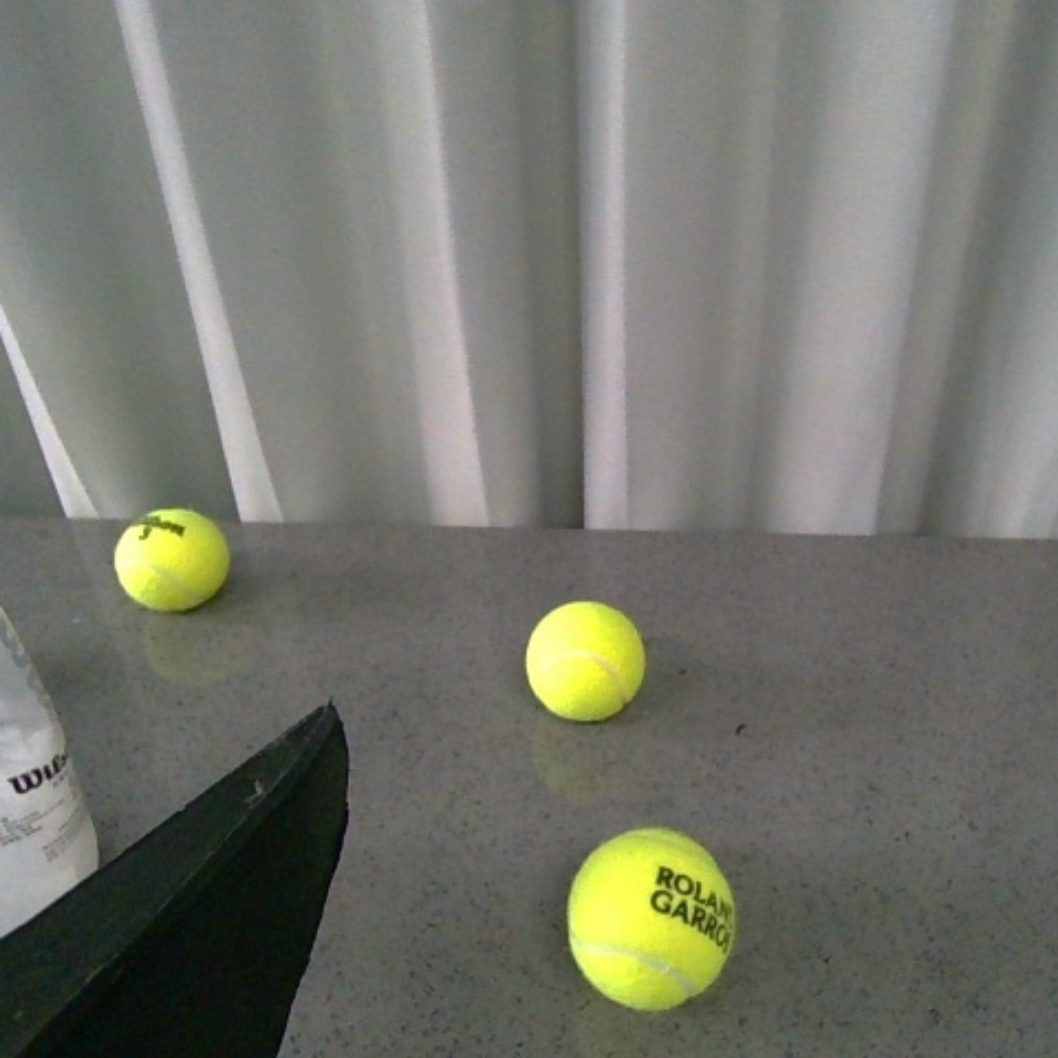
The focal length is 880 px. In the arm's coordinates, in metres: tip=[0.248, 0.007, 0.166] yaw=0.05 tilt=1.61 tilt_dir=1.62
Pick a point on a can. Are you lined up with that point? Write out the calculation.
Can: at (5, 821)
Where the gripper would land if it went straight down: below the picture
Gap right in the picture: about -0.256 m
Gap up in the picture: about 0.169 m
Picture right, in the arm's axes = (cos(yaw), sin(yaw)) = (cos(0.05), sin(0.05)) = (0.999, 0.050)
Picture up, in the arm's axes = (-sin(yaw), cos(yaw)) = (-0.050, 0.999)
Move = gap right * picture right + gap up * picture up = -0.256 * (0.999, 0.050) + 0.169 * (-0.050, 0.999) = (-0.264, 0.156) m
Target = tip + move = (0.248, 0.007) + (-0.264, 0.156) = (-0.016, 0.163) m
Length of the move = sqrt((-0.264)^2 + 0.156^2) = 0.307 m
Lined up (within 0.02 m)? 0.307 >= 0.02, so no
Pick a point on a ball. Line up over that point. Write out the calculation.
Ball: at (653, 902)
Where the gripper would land if it went straight down: below the picture
Gap right in the picture: about -0.004 m
Gap up in the picture: about 0.153 m
Picture right, in the arm's axes = (cos(yaw), sin(yaw)) = (cos(0.05), sin(0.05)) = (0.999, 0.050)
Picture up, in the arm's axes = (-sin(yaw), cos(yaw)) = (-0.050, 0.999)
Move = gap right * picture right + gap up * picture up = -0.004 * (0.999, 0.050) + 0.153 * (-0.050, 0.999) = (-0.012, 0.153) m
Target = tip + move = (0.248, 0.007) + (-0.012, 0.153) = (0.236, 0.160) m
Length of the move = sqrt((-0.012)^2 + 0.153^2) = 0.153 m
Lined up to begin with (within 0.02 m)? 0.153 >= 0.02, so no
